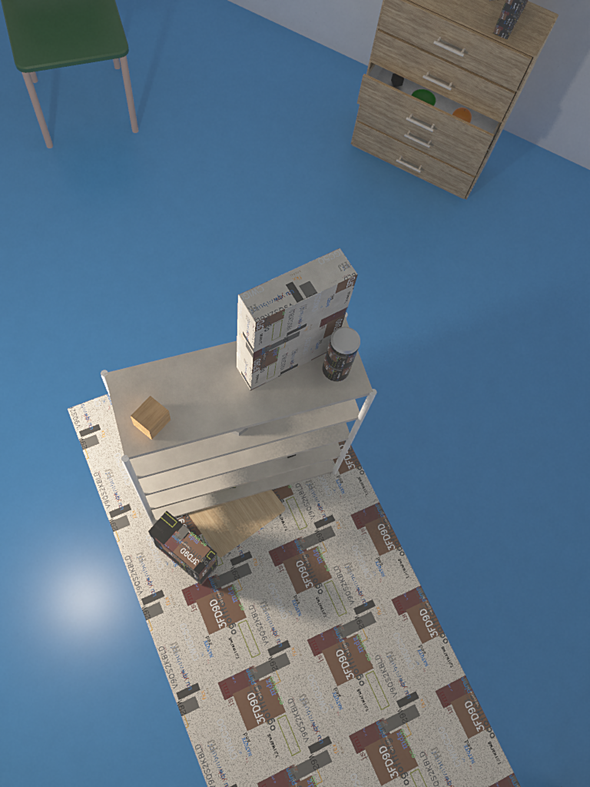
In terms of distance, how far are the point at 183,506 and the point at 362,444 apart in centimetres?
115.5

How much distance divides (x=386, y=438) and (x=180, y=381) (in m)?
1.621

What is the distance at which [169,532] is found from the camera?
165.0cm

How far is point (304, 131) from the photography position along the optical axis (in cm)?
340.9

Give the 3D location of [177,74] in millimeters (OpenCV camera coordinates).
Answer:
(-550, -1494, 3471)

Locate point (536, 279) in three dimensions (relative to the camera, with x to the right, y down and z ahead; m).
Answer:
(1.051, -0.496, 3.217)

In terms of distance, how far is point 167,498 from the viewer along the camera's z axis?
171.8cm

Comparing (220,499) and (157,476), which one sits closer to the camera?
(157,476)

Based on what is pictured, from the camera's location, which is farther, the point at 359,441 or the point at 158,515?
the point at 359,441

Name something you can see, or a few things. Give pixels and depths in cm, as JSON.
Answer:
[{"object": "box", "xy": [292, 317], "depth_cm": 119.0}, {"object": "can", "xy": [340, 353], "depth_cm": 129.3}]

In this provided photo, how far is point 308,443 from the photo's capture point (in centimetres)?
165.2

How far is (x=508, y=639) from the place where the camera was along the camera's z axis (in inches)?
104.16

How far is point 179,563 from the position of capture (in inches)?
68.68

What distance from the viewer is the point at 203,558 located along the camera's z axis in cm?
163.6

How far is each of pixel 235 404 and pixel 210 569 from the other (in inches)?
21.77

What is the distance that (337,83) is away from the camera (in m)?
3.533

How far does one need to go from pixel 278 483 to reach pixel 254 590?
0.271 meters
